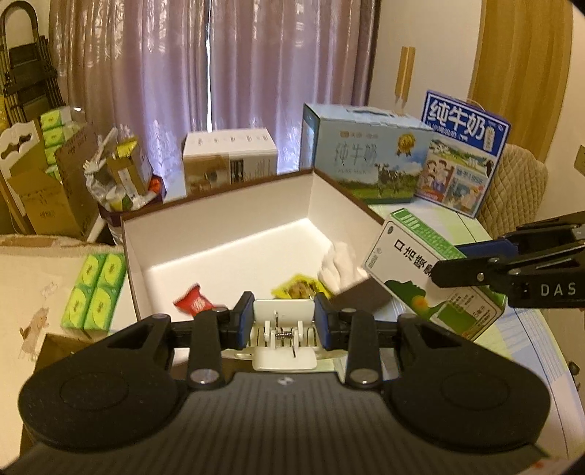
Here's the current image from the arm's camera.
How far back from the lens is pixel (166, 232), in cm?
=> 40.1 cm.
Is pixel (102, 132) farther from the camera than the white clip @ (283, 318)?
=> Yep.
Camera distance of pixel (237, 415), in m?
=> 0.047 m.
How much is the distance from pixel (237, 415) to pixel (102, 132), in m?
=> 1.799 m.
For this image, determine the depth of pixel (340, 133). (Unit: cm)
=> 48.9 cm.
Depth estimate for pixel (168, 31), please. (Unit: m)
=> 1.027 m.
